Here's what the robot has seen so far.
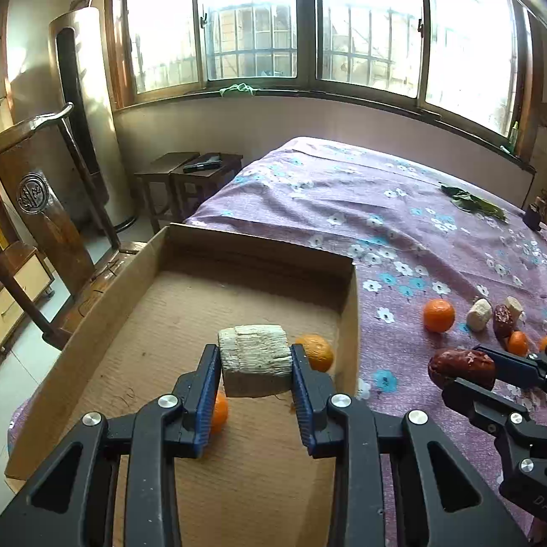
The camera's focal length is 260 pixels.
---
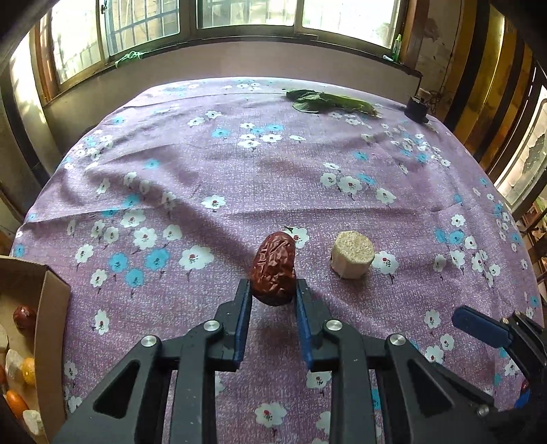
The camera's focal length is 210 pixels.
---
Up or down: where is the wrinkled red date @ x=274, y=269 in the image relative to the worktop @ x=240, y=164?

Down

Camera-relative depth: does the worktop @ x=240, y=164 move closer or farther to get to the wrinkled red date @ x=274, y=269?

Closer

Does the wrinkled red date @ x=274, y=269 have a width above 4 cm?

No

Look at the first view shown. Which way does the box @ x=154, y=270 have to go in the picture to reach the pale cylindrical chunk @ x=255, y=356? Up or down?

Down

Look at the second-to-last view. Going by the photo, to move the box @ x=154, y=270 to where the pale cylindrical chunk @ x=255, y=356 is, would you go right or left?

Right

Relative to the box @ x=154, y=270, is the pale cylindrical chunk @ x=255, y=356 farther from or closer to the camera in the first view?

Closer

